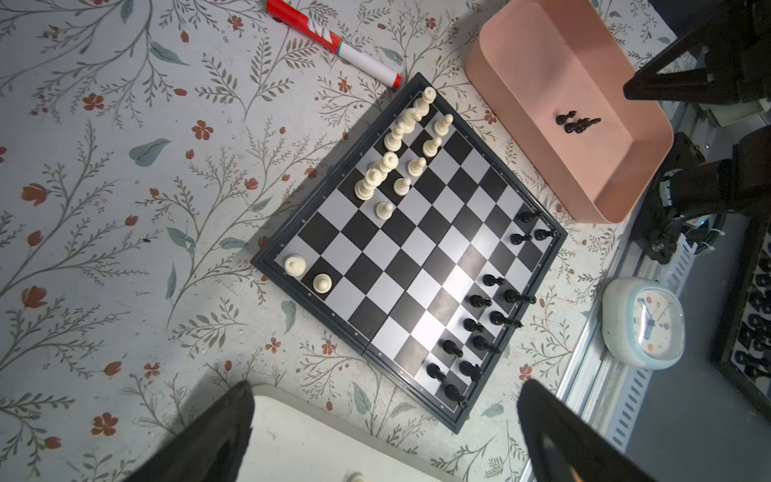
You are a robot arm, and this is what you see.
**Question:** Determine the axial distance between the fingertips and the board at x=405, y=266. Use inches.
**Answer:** 6.6in or so.

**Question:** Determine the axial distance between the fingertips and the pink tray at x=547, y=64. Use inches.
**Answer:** 14.3in or so.

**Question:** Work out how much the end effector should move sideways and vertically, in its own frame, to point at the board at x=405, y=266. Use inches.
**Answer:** Move the gripper 0.9in to the right and 2.1in down.

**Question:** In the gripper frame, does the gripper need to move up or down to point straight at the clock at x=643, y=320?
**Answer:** It's down in the gripper's frame.

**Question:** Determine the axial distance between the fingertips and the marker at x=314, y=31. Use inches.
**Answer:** 10.6in or so.

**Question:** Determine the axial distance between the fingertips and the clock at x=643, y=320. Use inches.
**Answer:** 7.6in or so.

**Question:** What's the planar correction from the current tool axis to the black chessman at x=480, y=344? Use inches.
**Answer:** Move 3.9in to the right and 4.9in down.

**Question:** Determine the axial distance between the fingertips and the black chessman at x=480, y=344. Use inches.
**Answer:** 5.5in or so.

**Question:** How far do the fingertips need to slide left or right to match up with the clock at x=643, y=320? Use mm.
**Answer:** 323mm to the right, roughly.

